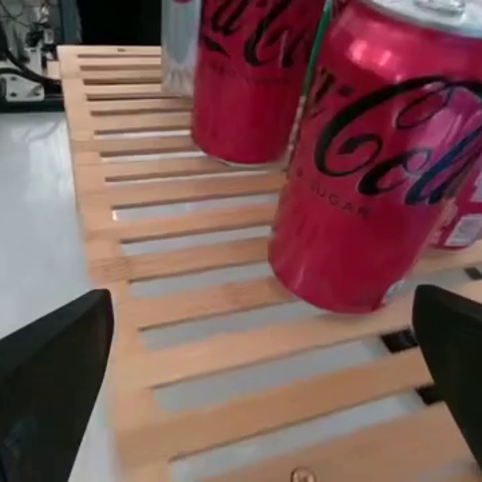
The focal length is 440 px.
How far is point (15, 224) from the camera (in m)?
0.46
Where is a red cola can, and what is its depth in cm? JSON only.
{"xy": [417, 75], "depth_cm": 12.9}
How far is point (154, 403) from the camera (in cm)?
15.9
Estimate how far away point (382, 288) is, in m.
0.19
